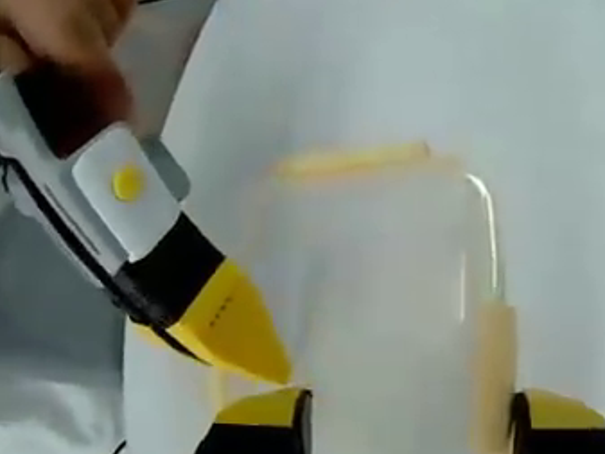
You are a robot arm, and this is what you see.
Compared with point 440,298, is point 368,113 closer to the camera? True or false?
False.
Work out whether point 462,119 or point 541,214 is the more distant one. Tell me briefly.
Point 462,119, by depth.
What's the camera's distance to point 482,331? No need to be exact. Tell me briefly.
0.17 m.
